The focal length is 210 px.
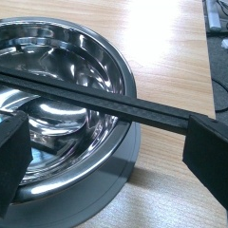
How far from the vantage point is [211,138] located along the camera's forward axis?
8.0 cm

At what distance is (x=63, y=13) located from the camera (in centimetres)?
25.3

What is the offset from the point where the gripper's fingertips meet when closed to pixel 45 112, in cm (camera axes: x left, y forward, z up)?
(4.3, 2.9, 0.7)

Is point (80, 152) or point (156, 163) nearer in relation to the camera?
point (80, 152)

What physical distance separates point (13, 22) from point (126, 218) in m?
0.159

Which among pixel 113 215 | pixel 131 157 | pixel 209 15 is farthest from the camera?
pixel 209 15

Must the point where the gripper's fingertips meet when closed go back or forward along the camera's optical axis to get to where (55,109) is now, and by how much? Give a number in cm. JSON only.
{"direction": "forward", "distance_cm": 3.1}

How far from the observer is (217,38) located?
1.437m

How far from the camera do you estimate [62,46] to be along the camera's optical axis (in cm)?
16.0

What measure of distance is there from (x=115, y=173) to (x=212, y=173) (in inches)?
2.82

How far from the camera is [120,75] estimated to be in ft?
0.428

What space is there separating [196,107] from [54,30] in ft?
0.449

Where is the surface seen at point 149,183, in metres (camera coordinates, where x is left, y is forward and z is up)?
(-0.024, 0.143, -0.047)

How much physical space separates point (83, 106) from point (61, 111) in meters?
0.055

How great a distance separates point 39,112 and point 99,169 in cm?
5.7

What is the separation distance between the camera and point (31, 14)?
0.244 meters

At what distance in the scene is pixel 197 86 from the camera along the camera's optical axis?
0.680 ft

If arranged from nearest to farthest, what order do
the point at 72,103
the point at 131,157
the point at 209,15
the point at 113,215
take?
1. the point at 72,103
2. the point at 113,215
3. the point at 131,157
4. the point at 209,15

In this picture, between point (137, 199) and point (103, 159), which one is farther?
point (137, 199)

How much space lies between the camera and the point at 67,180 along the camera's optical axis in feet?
0.291

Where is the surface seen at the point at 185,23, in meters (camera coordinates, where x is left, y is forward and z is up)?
(-0.089, 0.272, 0.114)

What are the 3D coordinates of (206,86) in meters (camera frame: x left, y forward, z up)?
(-0.087, 0.208, 0.026)

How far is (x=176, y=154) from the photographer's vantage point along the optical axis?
159mm

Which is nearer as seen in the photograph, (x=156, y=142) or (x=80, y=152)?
(x=80, y=152)

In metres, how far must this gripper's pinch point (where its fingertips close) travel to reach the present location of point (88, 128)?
0.033

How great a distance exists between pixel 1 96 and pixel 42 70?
0.129 ft

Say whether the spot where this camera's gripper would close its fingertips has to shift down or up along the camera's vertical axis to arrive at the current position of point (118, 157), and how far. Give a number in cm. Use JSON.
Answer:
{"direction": "down", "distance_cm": 2.4}
